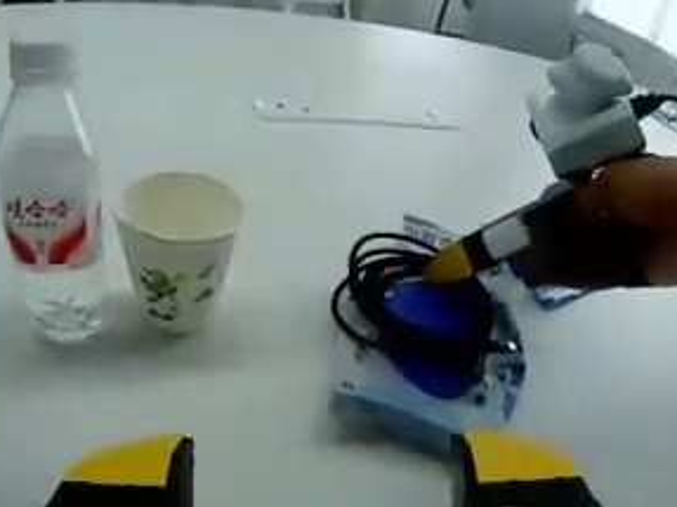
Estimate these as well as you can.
**In image coordinates where y increases downward, which object has the bigger y value: the white-and-blue wipes pack or the paper cup?**
The white-and-blue wipes pack.

**If the paper cup were packed so it is in the same image column as the white-and-blue wipes pack, would that mean pushing it right?**
Yes.

**If a tool sweeps the white-and-blue wipes pack leftward in the camera image, does the white-and-blue wipes pack get closer to the paper cup?**
Yes.

**If a loop walks image rows from top to bottom, which of the paper cup or the white-and-blue wipes pack does it hit last?**
The white-and-blue wipes pack.

